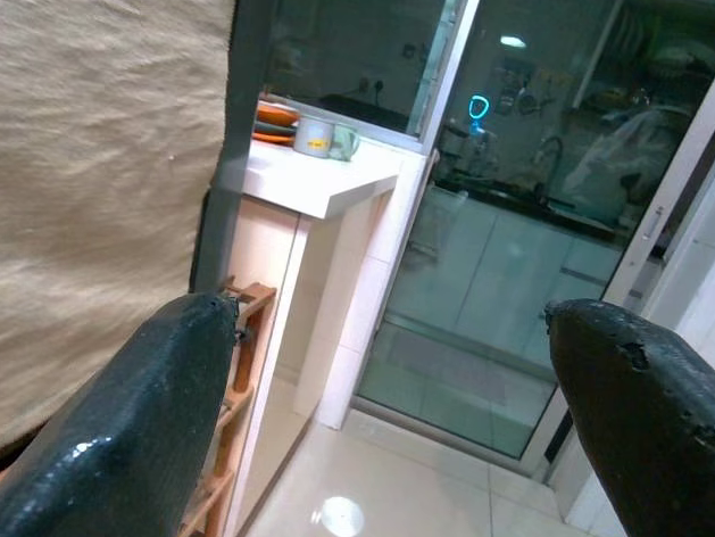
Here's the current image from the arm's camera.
Question: Compute the depth of point (321, 354) in camera coordinates. Round it. Tell me briefly.
Answer: Close to 100 centimeters.

Question: In this image, which is closer: point (473, 27) or point (148, 219)? Tell me briefly.
Answer: Pretty sure it's point (148, 219).

Question: If I drew a straight line from point (473, 27) to point (326, 206), how long would it be? Round it. Tell me briefly.
Answer: Looks like 66 centimeters.

Question: From this vantage point, how far off is point (326, 206)? Round it. Tell me briefly.
Answer: I'd estimate 63 centimeters.

